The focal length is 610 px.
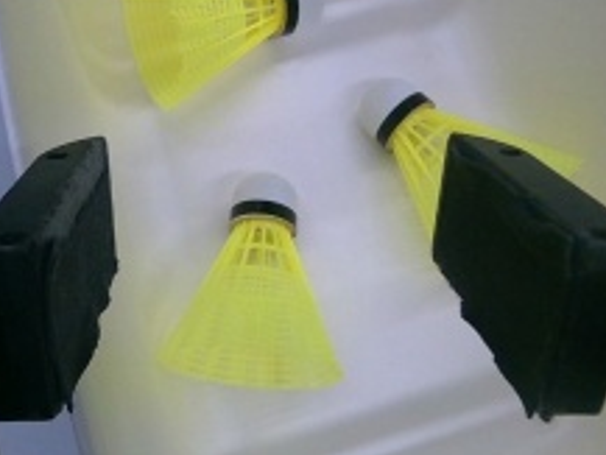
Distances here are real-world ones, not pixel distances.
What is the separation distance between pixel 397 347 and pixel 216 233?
88mm

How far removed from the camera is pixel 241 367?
23.6cm

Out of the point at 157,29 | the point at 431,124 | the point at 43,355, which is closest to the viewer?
the point at 43,355

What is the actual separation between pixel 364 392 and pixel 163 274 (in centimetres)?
9.4

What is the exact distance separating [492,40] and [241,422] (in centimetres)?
20.2

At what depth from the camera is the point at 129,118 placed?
0.821 ft

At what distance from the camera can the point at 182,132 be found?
0.254m

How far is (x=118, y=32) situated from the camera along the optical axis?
24.9 cm

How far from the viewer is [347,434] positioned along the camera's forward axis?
24.8 cm

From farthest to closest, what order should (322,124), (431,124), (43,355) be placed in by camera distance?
(322,124) > (431,124) > (43,355)

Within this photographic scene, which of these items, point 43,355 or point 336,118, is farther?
point 336,118

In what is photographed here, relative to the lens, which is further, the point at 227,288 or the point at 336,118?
the point at 336,118

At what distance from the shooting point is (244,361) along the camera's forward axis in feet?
0.769

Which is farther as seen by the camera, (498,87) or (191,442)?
(498,87)

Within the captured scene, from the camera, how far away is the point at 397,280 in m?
0.260

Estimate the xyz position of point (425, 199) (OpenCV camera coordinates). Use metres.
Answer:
(0.046, -0.011, 0.237)

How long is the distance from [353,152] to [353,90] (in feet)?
0.092

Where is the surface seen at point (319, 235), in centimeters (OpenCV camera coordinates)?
(0.6, 0.3, 25.7)

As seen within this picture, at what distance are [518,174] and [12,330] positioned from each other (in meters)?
0.075

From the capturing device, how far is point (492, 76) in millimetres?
283

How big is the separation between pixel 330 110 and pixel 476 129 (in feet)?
0.203

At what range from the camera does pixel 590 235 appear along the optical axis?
0.079 meters

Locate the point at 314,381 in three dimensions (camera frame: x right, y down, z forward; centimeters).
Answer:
(0.3, 5.8, 23.2)
